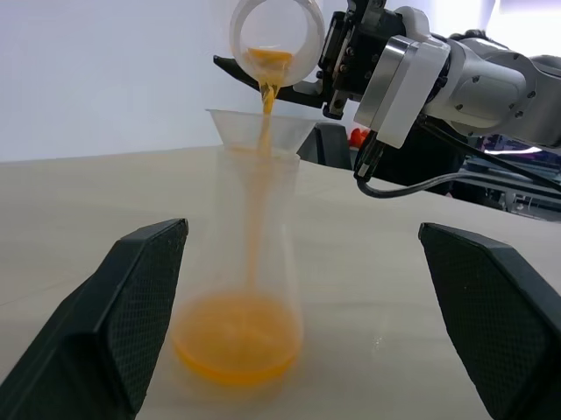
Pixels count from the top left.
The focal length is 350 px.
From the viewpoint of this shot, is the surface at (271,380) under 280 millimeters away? yes
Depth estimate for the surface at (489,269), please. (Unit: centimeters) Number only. 7.1
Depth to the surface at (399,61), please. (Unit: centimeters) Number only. 16.9
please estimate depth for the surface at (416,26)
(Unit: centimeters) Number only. 19.1
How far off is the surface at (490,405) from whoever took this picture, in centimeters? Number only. 6.8
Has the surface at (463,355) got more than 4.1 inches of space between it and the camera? no
